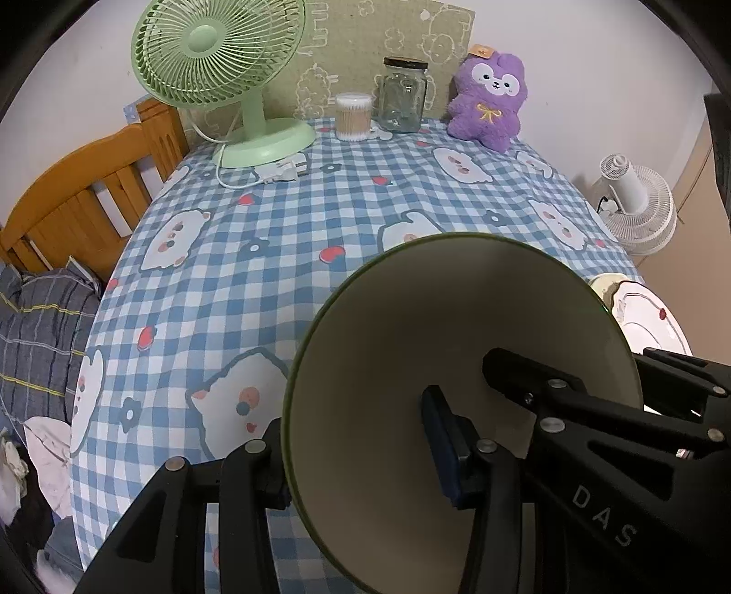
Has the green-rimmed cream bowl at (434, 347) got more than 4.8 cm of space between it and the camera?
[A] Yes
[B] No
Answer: A
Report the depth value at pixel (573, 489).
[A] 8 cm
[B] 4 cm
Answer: B
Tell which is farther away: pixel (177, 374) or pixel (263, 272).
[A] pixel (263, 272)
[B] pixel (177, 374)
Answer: A
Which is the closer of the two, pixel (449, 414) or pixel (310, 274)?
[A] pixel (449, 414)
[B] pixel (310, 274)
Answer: A
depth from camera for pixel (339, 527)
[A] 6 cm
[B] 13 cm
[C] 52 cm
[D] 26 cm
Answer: A
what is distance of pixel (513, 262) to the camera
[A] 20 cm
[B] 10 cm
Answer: B
